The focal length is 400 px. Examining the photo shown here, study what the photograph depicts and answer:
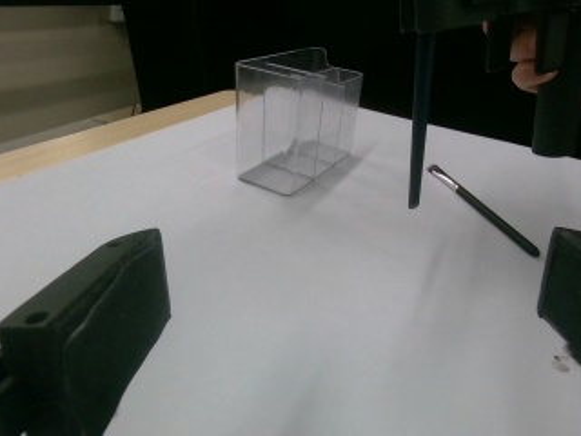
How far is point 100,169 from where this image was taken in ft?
1.17

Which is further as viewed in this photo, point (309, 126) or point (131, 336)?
point (309, 126)

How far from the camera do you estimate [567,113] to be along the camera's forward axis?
21.3 centimetres

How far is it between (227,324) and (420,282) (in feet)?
0.41

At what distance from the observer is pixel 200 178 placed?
1.162 ft

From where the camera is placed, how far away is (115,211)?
301mm

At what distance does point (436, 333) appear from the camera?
218mm

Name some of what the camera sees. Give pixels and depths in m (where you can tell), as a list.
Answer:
- clear plastic organizer [298,118]
- thin brush [483,208]: 0.333 m

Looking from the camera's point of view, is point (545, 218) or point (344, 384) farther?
point (545, 218)

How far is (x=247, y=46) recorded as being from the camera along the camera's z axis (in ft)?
3.50

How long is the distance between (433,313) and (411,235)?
8.2 cm

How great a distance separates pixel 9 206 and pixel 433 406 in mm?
311

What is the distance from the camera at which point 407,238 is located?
0.30 m

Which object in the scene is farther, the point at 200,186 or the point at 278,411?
the point at 200,186

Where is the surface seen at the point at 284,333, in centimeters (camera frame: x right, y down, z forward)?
(-0.3, 6.2, 21.3)

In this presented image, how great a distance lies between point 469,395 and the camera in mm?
186

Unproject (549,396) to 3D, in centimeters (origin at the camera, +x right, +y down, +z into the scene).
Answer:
(12.9, 8.9, 18.7)
